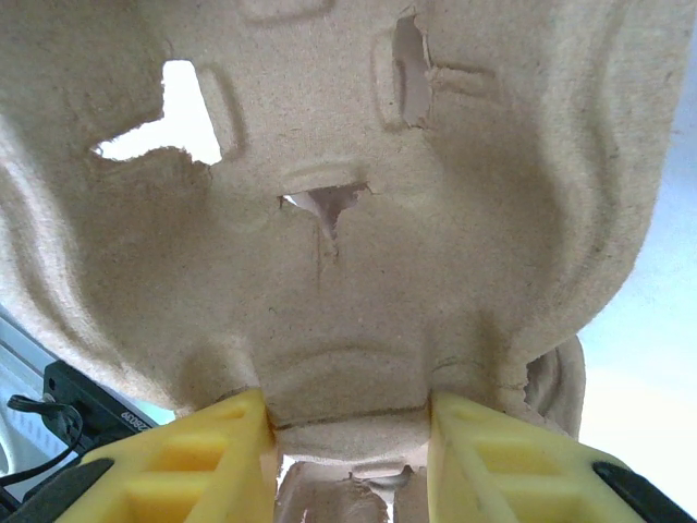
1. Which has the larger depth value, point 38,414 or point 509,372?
point 38,414
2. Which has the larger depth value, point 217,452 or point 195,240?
point 195,240
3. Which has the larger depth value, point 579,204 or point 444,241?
point 444,241
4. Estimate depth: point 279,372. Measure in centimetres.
8.0 centimetres
